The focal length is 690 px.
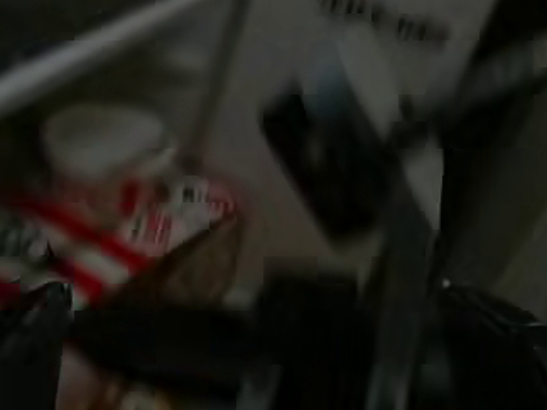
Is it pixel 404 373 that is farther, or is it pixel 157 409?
pixel 157 409

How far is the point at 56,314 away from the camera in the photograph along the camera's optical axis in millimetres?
96

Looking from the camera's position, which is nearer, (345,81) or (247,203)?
(345,81)

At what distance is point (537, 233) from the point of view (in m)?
0.294

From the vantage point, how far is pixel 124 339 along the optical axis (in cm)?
17.3

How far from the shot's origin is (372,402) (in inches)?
5.48

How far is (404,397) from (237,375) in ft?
0.128

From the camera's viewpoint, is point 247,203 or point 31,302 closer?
point 31,302

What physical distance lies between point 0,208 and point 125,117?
82mm

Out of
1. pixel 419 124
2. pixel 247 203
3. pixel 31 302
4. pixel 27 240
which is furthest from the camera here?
pixel 247 203

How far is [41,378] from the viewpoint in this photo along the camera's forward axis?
0.294ft

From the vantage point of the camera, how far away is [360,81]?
12.8 centimetres

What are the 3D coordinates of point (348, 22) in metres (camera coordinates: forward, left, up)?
(0.301, -0.032, 0.078)

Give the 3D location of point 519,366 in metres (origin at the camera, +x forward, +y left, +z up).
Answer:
(0.085, -0.030, -0.020)

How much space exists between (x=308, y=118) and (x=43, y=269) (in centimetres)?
15.1

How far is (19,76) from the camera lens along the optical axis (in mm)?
209

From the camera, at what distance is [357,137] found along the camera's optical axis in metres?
0.129

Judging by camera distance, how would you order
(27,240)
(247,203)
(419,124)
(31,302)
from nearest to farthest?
(31,302), (419,124), (27,240), (247,203)

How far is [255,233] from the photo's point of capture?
369 millimetres

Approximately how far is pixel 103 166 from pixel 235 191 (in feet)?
0.280

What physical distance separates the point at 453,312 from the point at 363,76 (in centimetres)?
4.8

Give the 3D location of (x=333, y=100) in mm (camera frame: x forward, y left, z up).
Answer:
(127, -11, 19)

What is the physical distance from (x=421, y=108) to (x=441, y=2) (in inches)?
6.56
